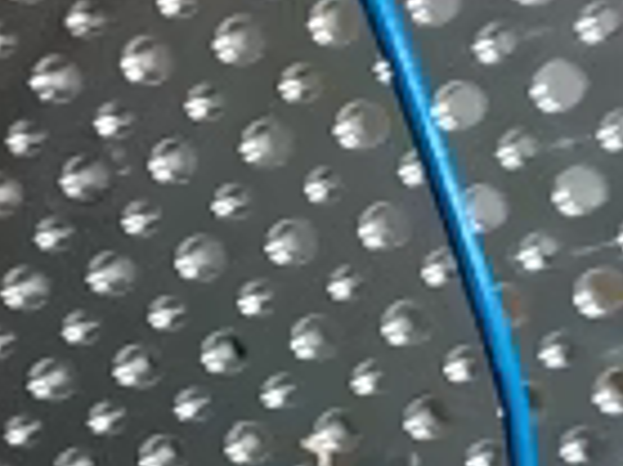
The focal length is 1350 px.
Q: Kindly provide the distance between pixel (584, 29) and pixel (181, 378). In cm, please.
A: about 11.0 centimeters
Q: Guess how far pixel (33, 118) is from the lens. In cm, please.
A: about 29.0 centimeters
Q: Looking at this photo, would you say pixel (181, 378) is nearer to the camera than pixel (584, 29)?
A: nope
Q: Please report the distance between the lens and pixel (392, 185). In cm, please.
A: about 26.6 centimeters
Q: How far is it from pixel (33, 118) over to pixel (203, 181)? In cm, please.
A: about 3.7 centimeters
